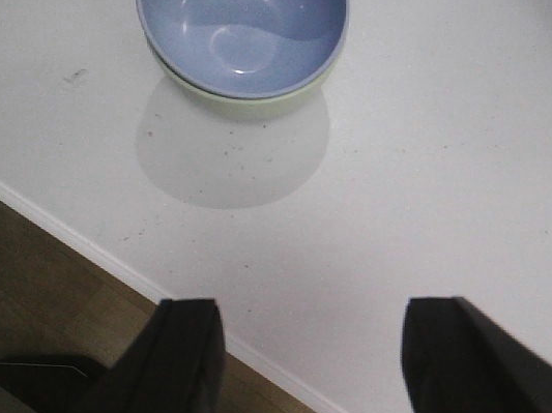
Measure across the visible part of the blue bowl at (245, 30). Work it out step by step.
Real size ≈ 12.6 cm
Edge pixels: (145, 31), (344, 31)
Apparent size = 344 − 145 = 199 px
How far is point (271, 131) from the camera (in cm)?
37.5
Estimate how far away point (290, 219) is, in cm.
35.0
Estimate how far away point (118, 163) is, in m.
0.356
